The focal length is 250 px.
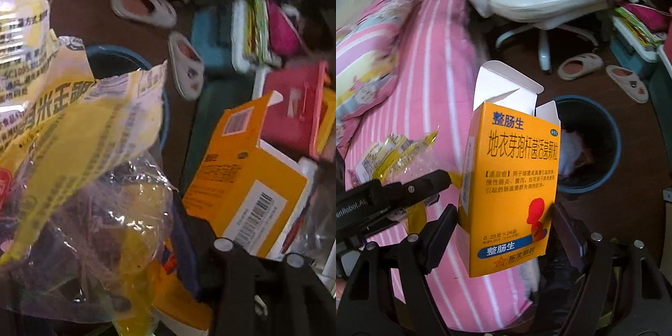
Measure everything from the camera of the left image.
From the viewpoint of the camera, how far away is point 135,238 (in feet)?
0.309

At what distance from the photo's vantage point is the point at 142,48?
793 mm

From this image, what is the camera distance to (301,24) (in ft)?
2.308

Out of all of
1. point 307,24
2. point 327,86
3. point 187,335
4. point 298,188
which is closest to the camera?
point 298,188

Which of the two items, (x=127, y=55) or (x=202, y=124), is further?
(x=202, y=124)

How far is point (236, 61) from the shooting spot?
775 millimetres

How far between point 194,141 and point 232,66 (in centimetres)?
33.7

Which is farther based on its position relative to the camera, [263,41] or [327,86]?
[263,41]

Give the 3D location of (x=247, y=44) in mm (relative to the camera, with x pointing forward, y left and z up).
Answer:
(752, -286, 399)

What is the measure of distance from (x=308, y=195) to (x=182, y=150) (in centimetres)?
53.0

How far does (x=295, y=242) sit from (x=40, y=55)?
73.8 centimetres

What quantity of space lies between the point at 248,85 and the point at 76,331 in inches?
45.67

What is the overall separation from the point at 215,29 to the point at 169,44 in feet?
0.607

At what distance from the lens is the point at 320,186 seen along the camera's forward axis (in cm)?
67.3

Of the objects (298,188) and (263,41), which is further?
(263,41)

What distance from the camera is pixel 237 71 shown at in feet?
2.623

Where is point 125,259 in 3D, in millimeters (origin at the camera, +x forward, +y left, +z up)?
(95, 15, -36)

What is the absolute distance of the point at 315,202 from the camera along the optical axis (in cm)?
66.3

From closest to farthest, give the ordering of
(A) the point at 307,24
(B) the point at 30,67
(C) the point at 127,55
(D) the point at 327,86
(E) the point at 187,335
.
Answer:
1. (B) the point at 30,67
2. (C) the point at 127,55
3. (D) the point at 327,86
4. (A) the point at 307,24
5. (E) the point at 187,335

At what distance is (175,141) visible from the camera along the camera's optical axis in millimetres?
981

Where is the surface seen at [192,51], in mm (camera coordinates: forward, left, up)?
(893, -107, 438)

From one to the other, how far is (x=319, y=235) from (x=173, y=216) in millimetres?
679

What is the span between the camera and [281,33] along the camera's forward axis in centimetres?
70.3
